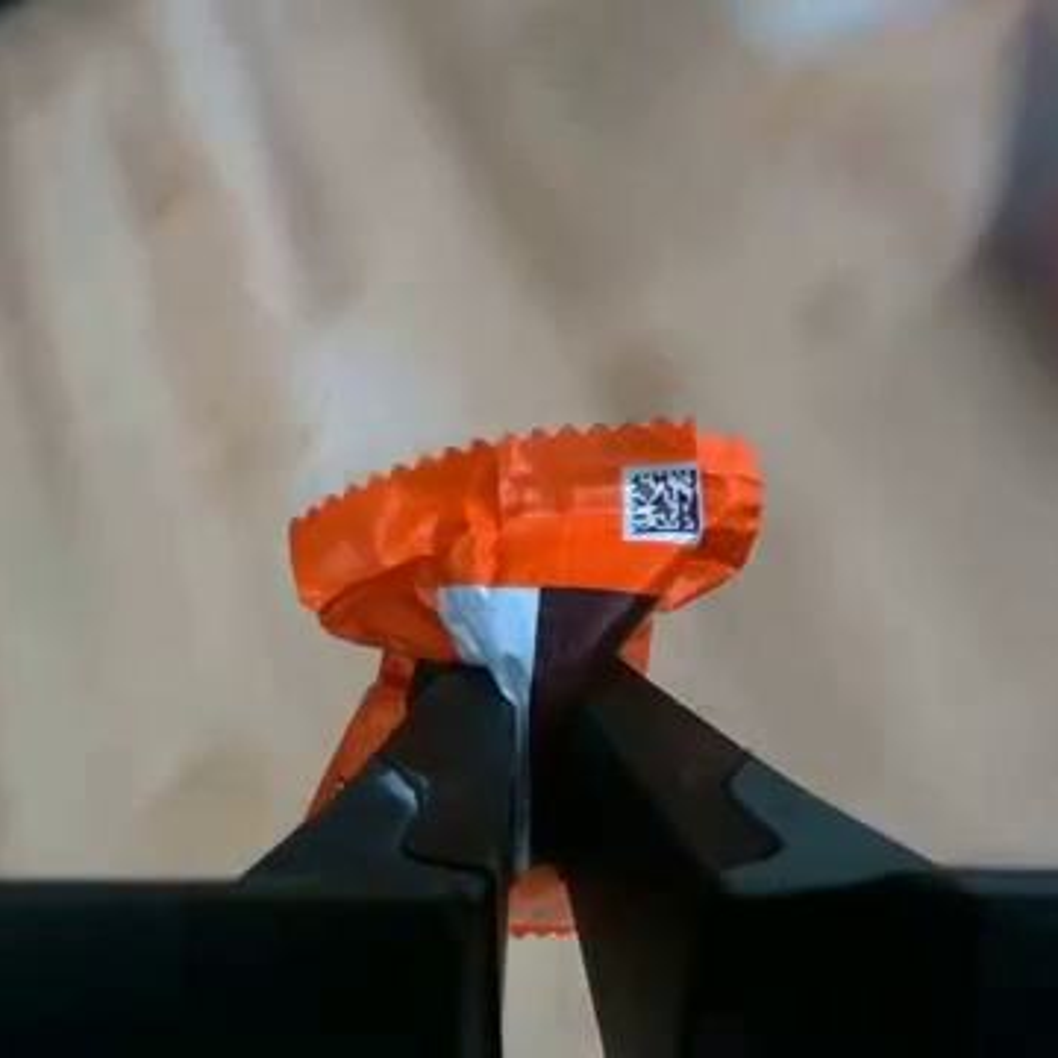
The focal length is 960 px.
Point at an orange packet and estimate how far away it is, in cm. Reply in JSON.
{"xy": [498, 559], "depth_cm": 9.3}
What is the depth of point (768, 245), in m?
0.312
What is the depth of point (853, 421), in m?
0.281
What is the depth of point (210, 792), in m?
0.287
